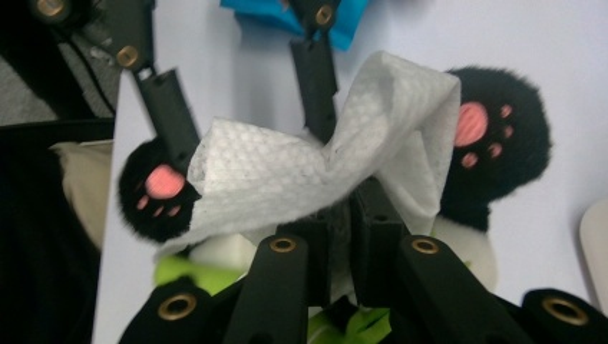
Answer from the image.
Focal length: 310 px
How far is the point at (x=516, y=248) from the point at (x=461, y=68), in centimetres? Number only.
15.9
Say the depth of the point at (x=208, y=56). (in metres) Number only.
0.264
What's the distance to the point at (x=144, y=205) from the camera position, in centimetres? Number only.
11.4
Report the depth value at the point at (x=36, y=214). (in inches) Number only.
11.4
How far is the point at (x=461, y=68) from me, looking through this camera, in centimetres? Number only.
27.8
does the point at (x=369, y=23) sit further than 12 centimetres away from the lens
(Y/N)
Y.
